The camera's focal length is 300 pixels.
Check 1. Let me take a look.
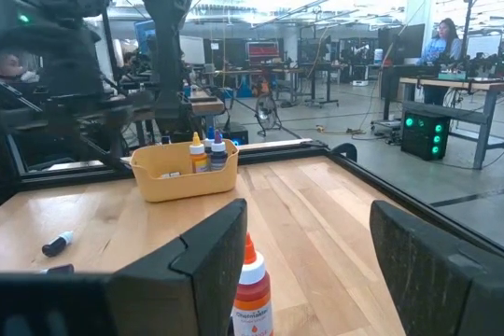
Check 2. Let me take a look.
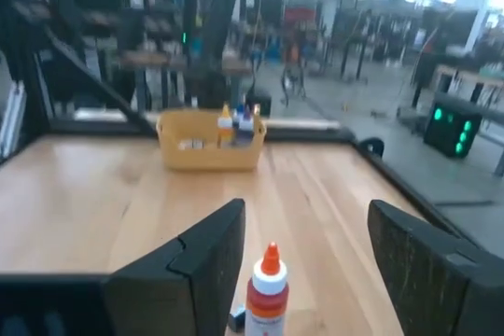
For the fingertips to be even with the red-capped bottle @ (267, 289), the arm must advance 9.0 cm.
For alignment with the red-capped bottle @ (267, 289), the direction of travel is left.
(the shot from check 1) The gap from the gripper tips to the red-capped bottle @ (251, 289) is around 15.7 cm.
